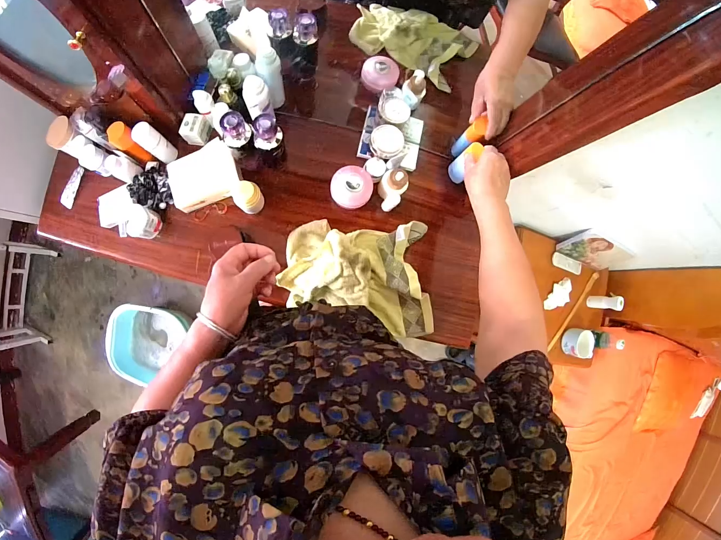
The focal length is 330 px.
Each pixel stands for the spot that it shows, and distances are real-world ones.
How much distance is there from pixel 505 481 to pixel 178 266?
2.148ft

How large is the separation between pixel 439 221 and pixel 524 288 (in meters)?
0.320

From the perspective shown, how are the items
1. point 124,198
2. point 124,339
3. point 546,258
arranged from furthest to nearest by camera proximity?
point 124,339 > point 546,258 > point 124,198

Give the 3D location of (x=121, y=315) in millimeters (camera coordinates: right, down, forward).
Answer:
(-956, 180, 1069)

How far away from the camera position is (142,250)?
57.2 cm

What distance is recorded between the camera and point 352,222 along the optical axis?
66.6cm

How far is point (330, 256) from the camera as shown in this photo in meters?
0.578

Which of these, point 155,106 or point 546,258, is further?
point 546,258

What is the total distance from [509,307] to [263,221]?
46.3 cm

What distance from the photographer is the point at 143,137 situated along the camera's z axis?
44.9 centimetres

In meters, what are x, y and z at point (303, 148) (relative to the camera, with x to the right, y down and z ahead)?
(-0.114, -0.250, 0.640)

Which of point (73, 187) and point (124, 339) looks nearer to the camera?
point (73, 187)

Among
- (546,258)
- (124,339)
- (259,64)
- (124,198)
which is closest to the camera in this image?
(259,64)

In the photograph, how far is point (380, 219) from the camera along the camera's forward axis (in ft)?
2.223

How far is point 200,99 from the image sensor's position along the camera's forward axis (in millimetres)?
494

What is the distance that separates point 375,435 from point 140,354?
52.79 inches

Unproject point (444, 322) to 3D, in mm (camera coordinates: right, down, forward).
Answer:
(174, 106, 658)

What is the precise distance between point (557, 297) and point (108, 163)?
4.233 ft

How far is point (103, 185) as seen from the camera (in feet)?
1.823

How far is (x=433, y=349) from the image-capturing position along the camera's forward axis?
142.2 centimetres

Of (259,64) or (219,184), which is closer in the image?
(259,64)

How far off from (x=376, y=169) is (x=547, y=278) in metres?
0.731

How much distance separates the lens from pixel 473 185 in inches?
18.93
